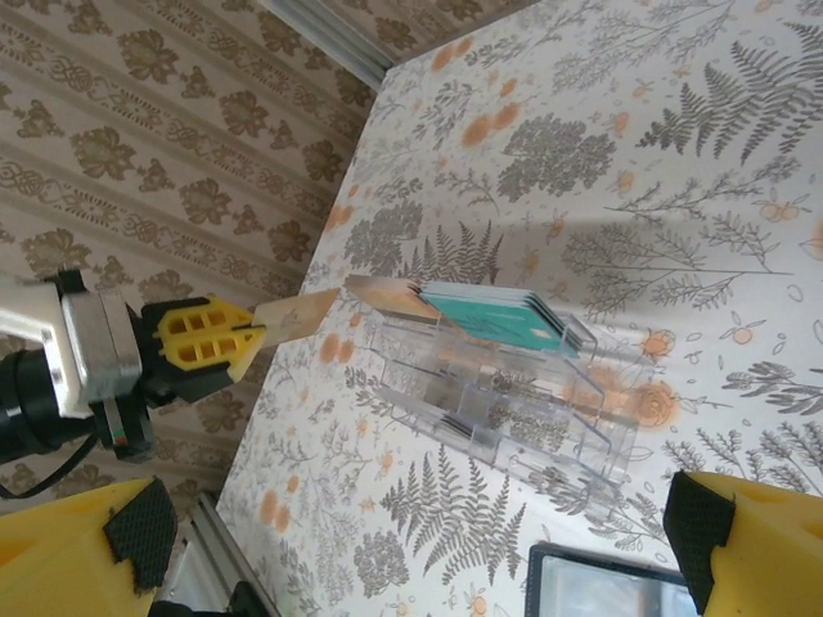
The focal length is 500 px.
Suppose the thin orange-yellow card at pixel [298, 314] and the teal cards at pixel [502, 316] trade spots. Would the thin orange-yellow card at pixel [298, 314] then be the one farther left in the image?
no

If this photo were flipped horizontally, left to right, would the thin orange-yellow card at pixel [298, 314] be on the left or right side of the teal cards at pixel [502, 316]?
right

